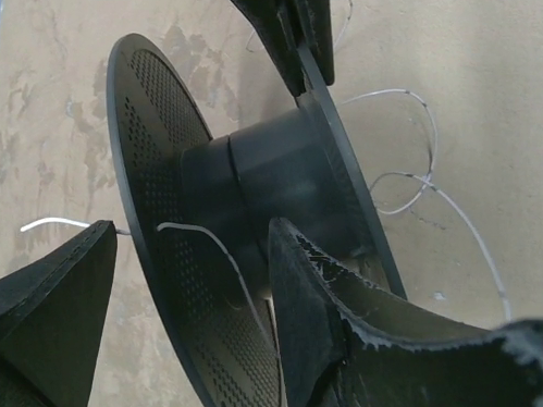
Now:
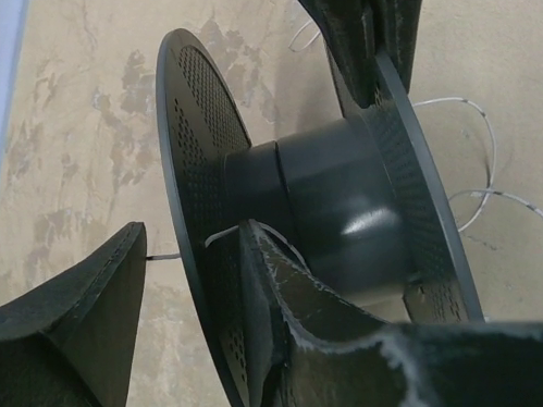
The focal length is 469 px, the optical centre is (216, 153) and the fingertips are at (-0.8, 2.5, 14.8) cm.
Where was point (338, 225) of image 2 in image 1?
[288, 211]
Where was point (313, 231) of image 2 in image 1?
[263, 217]
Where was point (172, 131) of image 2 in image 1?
[121, 125]
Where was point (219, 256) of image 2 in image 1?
[165, 242]
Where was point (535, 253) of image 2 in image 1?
[480, 230]
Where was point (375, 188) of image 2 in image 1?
[321, 175]
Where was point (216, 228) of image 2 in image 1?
[165, 218]
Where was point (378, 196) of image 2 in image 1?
[323, 182]
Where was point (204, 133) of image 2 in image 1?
[158, 129]
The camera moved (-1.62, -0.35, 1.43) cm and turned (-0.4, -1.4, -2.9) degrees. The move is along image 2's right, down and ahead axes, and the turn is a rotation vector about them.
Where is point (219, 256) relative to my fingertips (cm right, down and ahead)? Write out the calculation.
In image 1: (165, 242)
Lens distortion: small
Without the rotation = (165, 242) rotated by (0.4, 1.4, 2.9) degrees = (172, 236)
Shift in x = 172 - 219 = -47 px
Pixels from centre = 172 - 216 = -44 px
Depth = (focal length · move right - pixels from centre · move ahead) / shift = (469 · (-1.62) - (-44) · 1.43) / (-47) = (-759.78 - (-62.92)) / (-47) = -696.86 / (-47) = 14.8 cm
Right of the camera = (x - centre x) · depth / focal length = (219 - 216) · 14.8 / 469 = 0.1 cm
Down from the camera = (y - centre y) · depth / focal length = (256 - 153) · 14.8 / 469 = 3.3 cm
From the fingertips = (right, down, depth) - fingertips = (0.1, 3.3, 14.8) - (-0.8, 2.5, 14.8) = (0.9, 0.8, 0.0) cm
Between the fingers? yes
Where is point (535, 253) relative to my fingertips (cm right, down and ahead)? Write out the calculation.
In image 1: (480, 230)
Lens distortion: small
Without the rotation = (480, 230) rotated by (0.4, 1.4, 2.9) degrees = (491, 241)
Shift in x = 491 - 535 = -44 px
Pixels from centre = 491 - 216 = 275 px
Depth = (focal length · move right - pixels from centre · move ahead) / shift = (469 · (-1.62) - 275 · 1.43) / (-44) = (-759.78 - 393.25) / (-44) = -1153.03 / (-44) = 26.2 cm
Right of the camera ≈ 18.1 cm
Down from the camera ≈ 5.6 cm
From the fingertips = (right, down, depth) - fingertips = (18.1, 5.6, 26.2) - (-0.8, 2.5, 14.8) = (18.9, 3.1, 11.4) cm
Between the fingers? no
